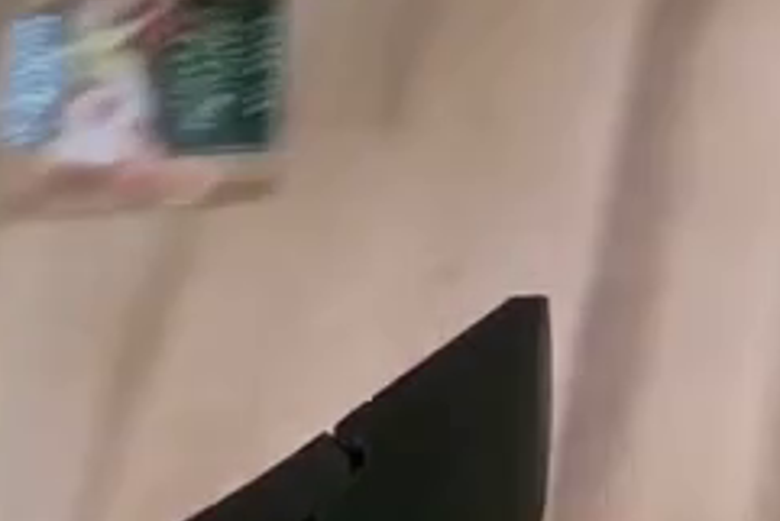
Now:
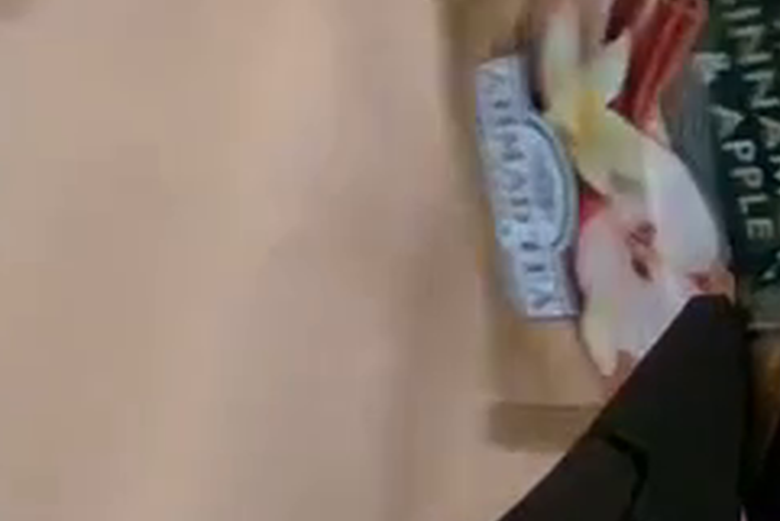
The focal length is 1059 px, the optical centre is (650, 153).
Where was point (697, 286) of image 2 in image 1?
moved
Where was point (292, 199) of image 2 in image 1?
[36, 277]
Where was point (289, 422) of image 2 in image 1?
[19, 428]
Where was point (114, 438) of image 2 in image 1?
out of view
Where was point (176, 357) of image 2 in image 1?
out of view
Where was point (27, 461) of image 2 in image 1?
out of view
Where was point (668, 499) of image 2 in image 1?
on the gripper
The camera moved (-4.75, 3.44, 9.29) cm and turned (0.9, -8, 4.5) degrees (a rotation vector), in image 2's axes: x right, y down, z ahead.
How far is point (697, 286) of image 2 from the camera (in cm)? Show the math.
Match in image 1: it moved, so can't triangulate
Estimated depth ≈ 11.2 cm
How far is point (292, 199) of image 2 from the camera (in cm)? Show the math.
Match in image 1: (36, 277)
Lens distortion: small
With the camera's turn undone = (36, 277) rotated by (-0.9, 8, -4.5) degrees = (230, 324)
Shift in y = 324 - 199 = 125 px
Pixels from centre = 324 - 153 = 171 px
Depth = (focal length * move down - pixels from centre * move ahead) / shift = (1059 * 3.44 - 171 * 9.29) / 125 = (3642.96 - 1588.59) / 125 = 2054.37 / 125 = 16.4 cm
